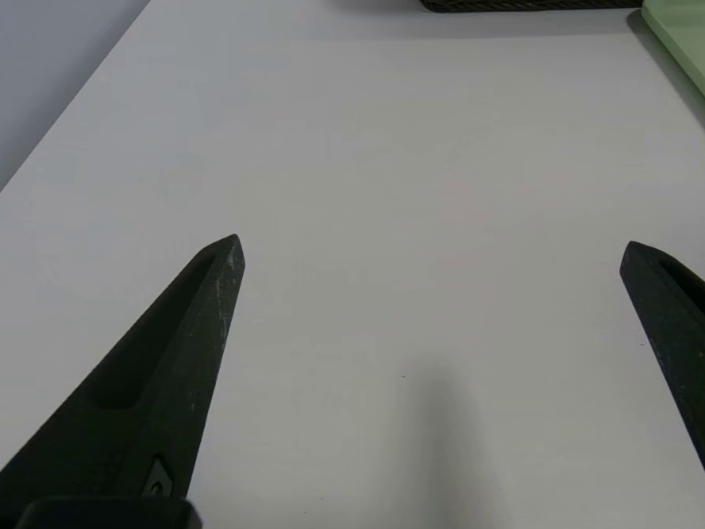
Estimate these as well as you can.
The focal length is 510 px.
Operator: How much more distant than pixel (372, 372) is pixel (261, 180) (m)?
Robot: Approx. 0.090 meters
Operator: For this image, determine the depth of pixel (390, 468). I need it in m.
Robot: Approx. 0.177 meters
Operator: Taking 0.2 meters as the threshold, is pixel (394, 28) beyond it from the camera? Answer yes or no.
Robot: Yes
Operator: Which is nearer in depth, pixel (669, 440) or pixel (289, 77)?
Robot: Pixel (669, 440)
Operator: What is the depth value of pixel (437, 341) (m)?
Robot: Approx. 0.210 meters
Operator: how far pixel (261, 180) from pixel (394, 28)
I need it in m.
Robot: Approx. 0.207 meters
